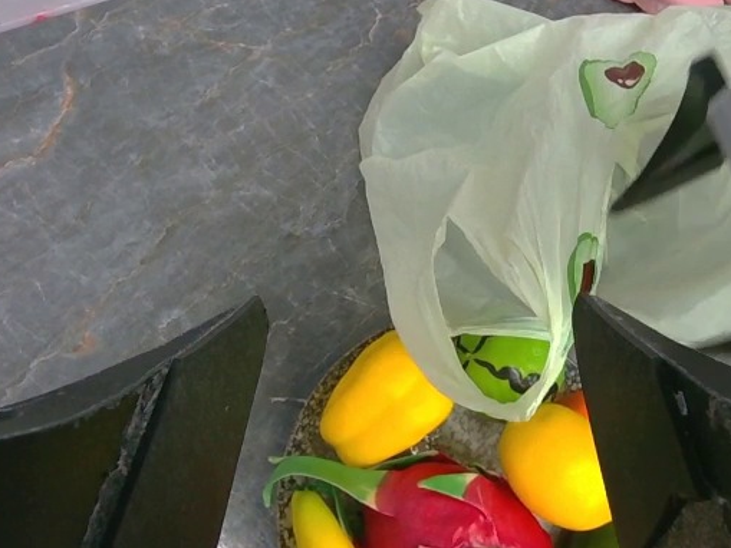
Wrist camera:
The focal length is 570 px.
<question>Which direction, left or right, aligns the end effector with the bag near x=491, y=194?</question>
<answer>Right</answer>
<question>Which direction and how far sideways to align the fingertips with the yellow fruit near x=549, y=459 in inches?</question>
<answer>Right: 3.1 inches</answer>
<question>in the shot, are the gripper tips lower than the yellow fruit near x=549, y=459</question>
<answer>No</answer>
